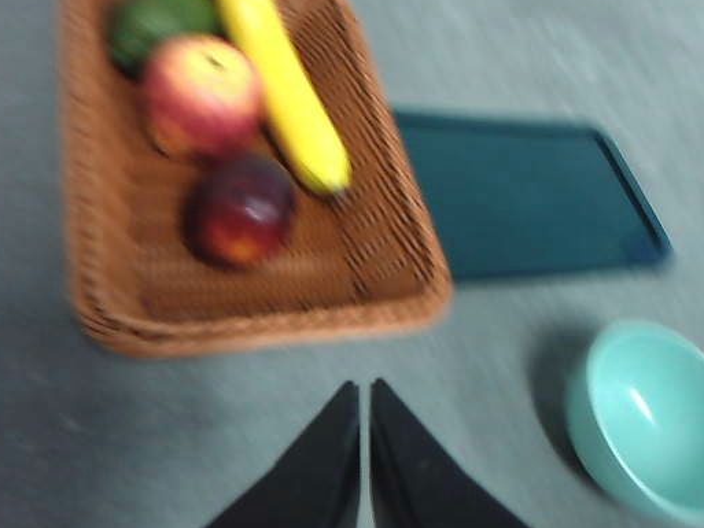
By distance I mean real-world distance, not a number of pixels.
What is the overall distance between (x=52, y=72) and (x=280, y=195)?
0.630 feet

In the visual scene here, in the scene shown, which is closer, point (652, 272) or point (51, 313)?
point (51, 313)

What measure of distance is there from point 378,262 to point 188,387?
13.2cm

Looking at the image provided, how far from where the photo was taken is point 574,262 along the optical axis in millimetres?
490

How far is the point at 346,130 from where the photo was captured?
426 millimetres

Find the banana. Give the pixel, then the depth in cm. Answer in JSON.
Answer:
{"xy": [275, 63], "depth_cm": 40.6}

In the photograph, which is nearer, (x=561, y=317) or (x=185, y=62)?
(x=185, y=62)

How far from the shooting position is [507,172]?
0.519 m

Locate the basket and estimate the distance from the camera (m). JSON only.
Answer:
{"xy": [102, 318], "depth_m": 0.276}

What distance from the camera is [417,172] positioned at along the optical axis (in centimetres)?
48.1

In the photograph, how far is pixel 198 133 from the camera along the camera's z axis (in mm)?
360

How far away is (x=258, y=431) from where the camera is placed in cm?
33.7

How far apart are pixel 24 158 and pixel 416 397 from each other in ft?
0.893

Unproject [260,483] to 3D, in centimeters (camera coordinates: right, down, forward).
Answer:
(-1.2, 3.0, 8.6)

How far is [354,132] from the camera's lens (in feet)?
1.377

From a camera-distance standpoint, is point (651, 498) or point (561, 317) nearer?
point (651, 498)

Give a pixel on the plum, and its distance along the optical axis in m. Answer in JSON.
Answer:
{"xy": [242, 211], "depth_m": 0.326}

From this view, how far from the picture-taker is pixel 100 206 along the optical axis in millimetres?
310

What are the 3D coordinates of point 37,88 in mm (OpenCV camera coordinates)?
(-198, -111, 397)
